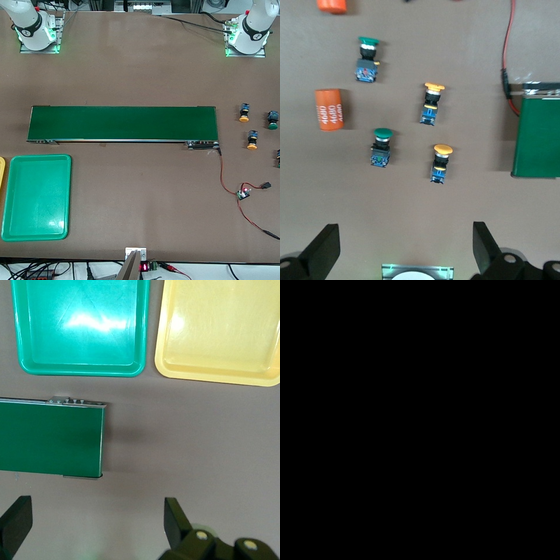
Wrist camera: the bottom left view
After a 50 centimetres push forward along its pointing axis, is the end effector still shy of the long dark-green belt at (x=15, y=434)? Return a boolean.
False

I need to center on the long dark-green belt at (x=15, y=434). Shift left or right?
left

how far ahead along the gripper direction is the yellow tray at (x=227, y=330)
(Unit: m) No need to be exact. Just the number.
0.30

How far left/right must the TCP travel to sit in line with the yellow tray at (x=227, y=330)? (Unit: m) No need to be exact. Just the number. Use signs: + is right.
0.23

